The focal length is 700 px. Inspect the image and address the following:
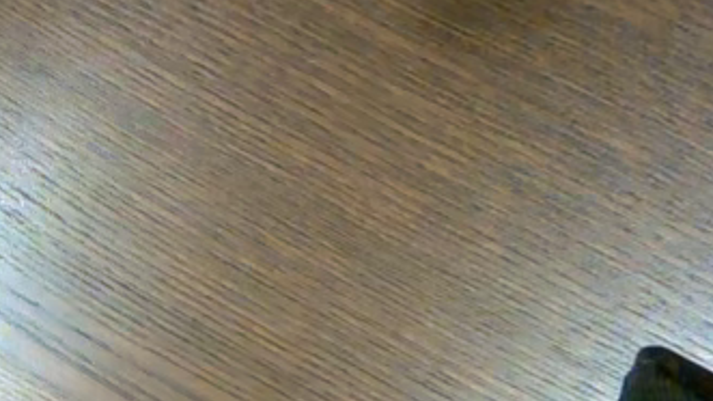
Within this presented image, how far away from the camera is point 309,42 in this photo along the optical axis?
0.14 meters

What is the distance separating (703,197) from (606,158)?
19mm

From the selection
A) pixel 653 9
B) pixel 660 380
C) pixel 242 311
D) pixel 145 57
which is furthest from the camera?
pixel 242 311

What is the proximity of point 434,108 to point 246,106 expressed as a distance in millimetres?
38

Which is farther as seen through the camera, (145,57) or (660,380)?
(145,57)

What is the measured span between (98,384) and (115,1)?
104 millimetres

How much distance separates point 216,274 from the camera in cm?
16.3

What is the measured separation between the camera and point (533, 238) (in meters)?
0.14

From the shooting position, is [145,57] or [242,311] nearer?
[145,57]

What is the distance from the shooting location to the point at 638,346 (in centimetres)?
15.1

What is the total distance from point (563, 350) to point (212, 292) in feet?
0.26

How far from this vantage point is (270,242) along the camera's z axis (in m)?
0.16

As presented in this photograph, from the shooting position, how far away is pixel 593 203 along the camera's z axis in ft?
0.46

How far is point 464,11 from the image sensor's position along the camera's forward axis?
12.8cm

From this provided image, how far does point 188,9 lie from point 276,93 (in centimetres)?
2.5

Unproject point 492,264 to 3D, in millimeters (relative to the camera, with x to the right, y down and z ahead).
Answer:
(27, 13, 149)

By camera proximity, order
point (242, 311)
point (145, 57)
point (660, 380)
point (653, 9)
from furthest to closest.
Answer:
1. point (242, 311)
2. point (145, 57)
3. point (653, 9)
4. point (660, 380)

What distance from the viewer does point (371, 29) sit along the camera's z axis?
0.433 ft

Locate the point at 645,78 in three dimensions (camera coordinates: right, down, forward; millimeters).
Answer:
(51, -22, 128)

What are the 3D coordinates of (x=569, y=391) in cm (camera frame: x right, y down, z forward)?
(4.5, 4.0, 15.9)

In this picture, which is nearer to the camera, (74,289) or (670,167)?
(670,167)

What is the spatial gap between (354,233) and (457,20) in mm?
50

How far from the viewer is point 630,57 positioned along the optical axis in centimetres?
12.7
